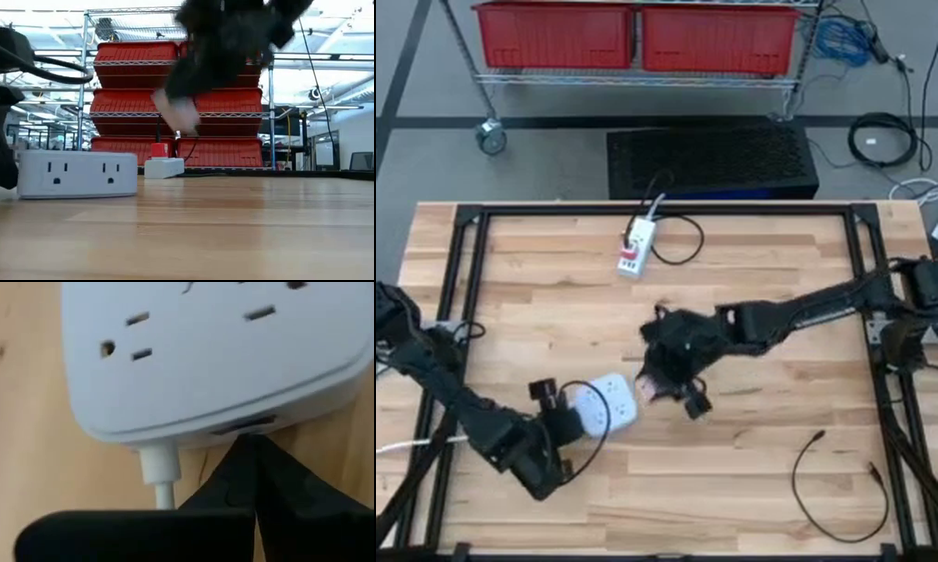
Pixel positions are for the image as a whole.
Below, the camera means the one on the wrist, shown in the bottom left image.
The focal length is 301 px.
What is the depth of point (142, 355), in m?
0.092
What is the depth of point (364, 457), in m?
0.105
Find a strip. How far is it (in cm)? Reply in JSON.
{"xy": [213, 331], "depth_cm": 8.6}
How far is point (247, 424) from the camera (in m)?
0.094
